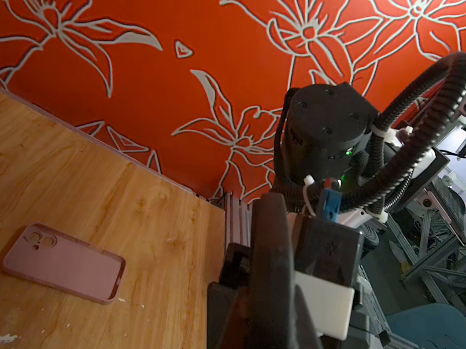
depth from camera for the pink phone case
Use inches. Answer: 16.8 in
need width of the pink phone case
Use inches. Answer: 2.9 in
